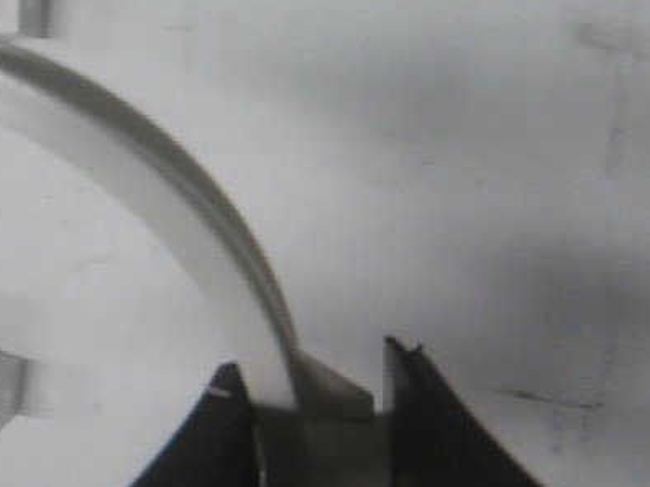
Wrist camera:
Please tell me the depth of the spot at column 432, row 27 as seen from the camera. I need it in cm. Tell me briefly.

Maybe 26.0 centimeters.

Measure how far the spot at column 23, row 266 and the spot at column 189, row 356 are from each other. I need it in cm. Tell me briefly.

Best guess: 6.5 centimeters.

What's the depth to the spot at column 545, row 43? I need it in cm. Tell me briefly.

Close to 26.0 centimeters.

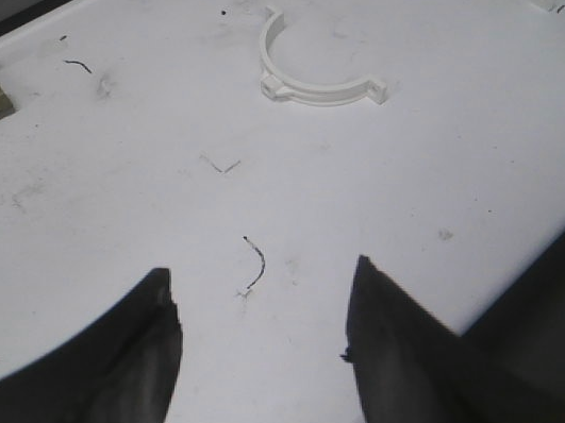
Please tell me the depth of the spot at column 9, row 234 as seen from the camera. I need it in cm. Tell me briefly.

Maybe 40.0 centimeters.

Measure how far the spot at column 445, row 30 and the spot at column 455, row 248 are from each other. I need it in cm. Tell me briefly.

Best guess: 23.5 centimeters.

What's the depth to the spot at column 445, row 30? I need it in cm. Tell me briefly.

Close to 50.4 centimeters.

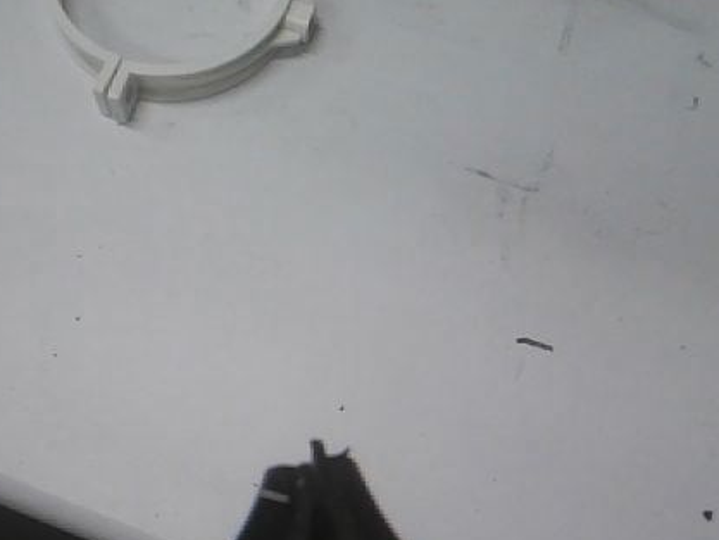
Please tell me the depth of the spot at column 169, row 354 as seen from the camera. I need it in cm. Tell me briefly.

Maybe 35.1 centimeters.

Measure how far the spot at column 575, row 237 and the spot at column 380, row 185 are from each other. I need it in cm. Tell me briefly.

Best guess: 9.0 centimeters.

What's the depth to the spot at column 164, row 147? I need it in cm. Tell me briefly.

Close to 38.9 centimeters.

